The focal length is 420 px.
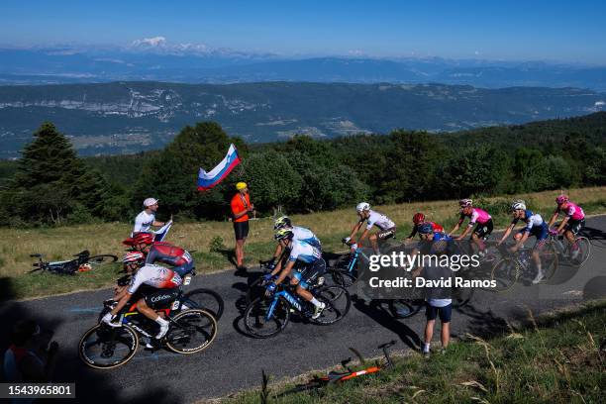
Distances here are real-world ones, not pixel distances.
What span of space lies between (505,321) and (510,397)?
4704 mm

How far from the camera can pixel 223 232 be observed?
23.6 m

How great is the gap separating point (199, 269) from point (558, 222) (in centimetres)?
1502

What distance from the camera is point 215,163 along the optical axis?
65.6m

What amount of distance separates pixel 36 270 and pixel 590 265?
16.7 m

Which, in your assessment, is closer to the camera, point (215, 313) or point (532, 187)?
point (215, 313)

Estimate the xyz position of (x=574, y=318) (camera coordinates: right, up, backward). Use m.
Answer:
(5.42, -2.32, -8.42)

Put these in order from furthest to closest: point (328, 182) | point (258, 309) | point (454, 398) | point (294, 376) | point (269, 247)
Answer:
point (328, 182) > point (269, 247) > point (258, 309) > point (294, 376) > point (454, 398)

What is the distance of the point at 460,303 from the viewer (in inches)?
395

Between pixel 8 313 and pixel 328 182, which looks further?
pixel 328 182

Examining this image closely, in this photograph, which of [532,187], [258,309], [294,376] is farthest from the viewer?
[532,187]

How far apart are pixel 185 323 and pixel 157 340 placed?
22.3 inches

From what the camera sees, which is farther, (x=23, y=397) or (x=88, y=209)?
(x=88, y=209)

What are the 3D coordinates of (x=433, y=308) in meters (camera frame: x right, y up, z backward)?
(2.29, -1.87, -7.41)

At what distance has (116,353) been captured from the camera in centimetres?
774

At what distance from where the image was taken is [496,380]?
16.3ft

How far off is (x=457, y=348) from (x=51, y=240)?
24792 millimetres

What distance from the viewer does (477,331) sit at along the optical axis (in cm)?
885

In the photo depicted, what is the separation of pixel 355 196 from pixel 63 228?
34.6 m

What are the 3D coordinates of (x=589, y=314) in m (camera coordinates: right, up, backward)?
(5.79, -2.27, -8.52)

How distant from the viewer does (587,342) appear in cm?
637

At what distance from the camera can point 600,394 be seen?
4.62 m

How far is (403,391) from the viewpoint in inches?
229
